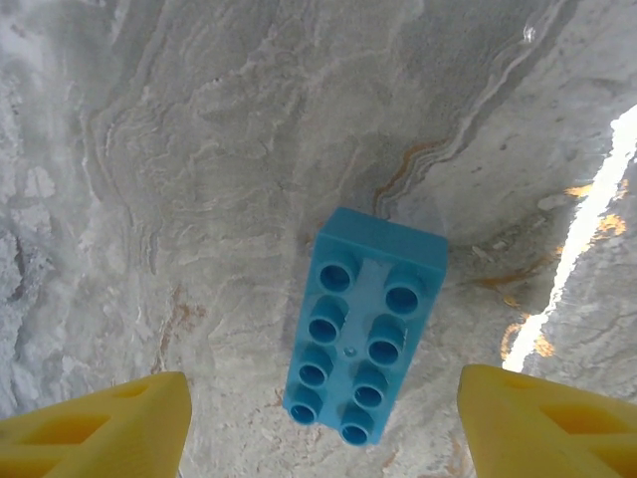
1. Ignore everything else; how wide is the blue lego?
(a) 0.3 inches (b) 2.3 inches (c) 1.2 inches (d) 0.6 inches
(c) 1.2 inches
